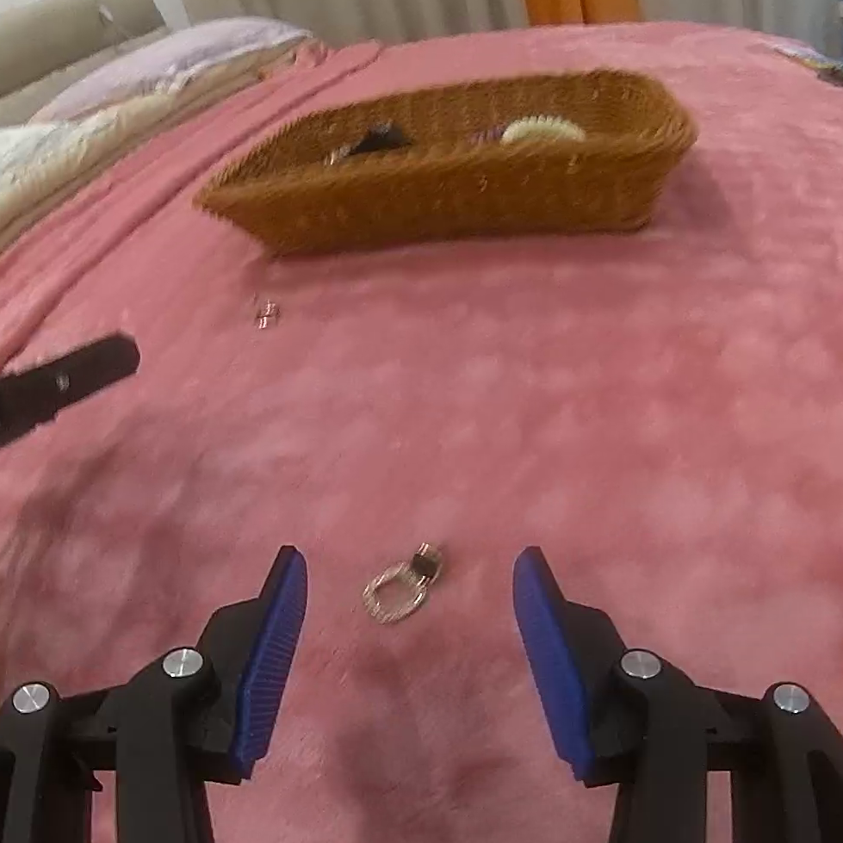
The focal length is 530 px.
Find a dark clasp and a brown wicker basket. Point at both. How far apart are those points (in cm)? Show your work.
Dark clasp: pixel (404, 587), depth ≈ 14.8 cm
Brown wicker basket: pixel (460, 193), depth ≈ 24.7 cm
Gap across the image ≈ 16.7 cm
Depth gap = 24.7 - 14.8 = 9.9 cm
Total distance = sqrt(gap across the image^2 + depth gap^2) = sqrt(16.7^2 + 9.9^2) = 19.4 cm
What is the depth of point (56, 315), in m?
0.39
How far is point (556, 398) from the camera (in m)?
0.18
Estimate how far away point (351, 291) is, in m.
0.27
